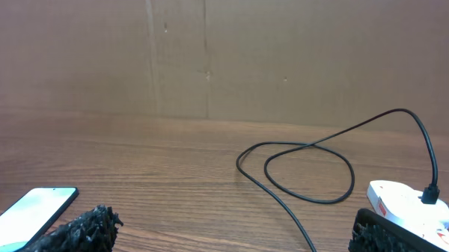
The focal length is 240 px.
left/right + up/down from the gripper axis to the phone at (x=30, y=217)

It's 28.1 cm to the left and 17.1 cm down.

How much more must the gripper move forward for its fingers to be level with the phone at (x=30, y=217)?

The phone at (x=30, y=217) is 17.5 cm ahead.

